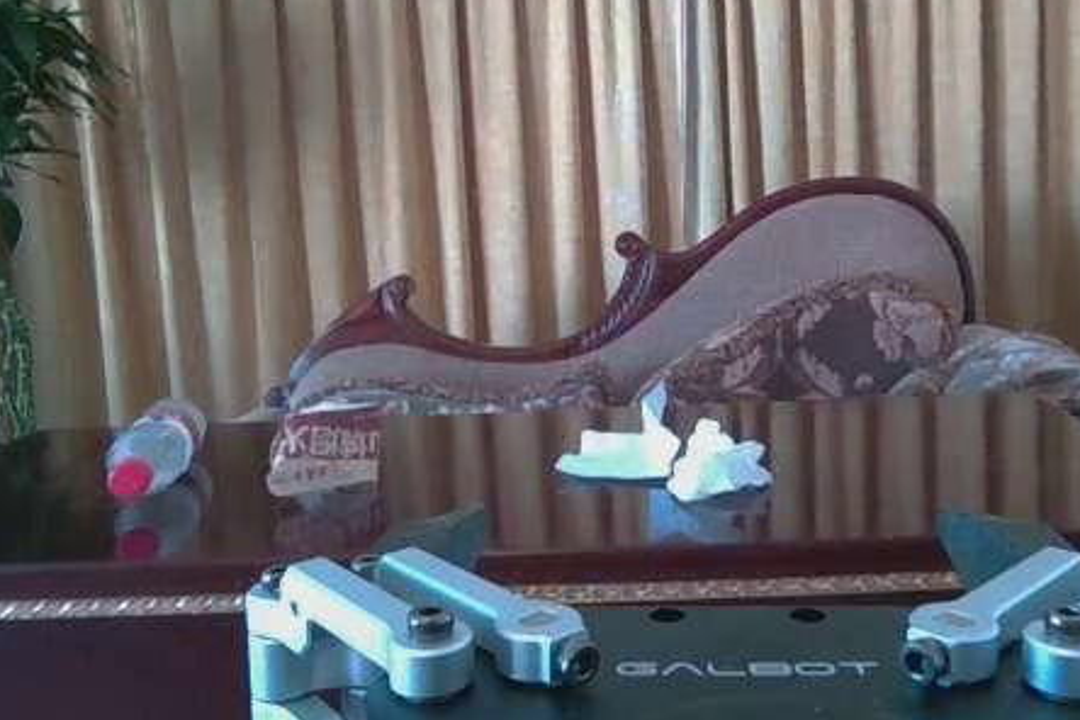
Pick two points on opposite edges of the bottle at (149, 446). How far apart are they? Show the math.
Real size ~ 6.5 cm
Endpoints: (128, 425), (178, 475)
Size in pixels = sqrt((178 - 128)**2 + (475 - 425)**2) = 71 px
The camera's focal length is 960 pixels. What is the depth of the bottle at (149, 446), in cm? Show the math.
Distance from the camera = focal length * real size / size in pixels = 960 * 6.5 / 71 = 87.9 cm
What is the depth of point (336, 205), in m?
2.812
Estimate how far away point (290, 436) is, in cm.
81.7
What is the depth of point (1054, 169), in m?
2.806
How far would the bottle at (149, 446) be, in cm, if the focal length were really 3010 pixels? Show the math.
Distance from the camera = focal length * real size / size in pixels = 3010 * 6.5 / 71 = 275.6 cm
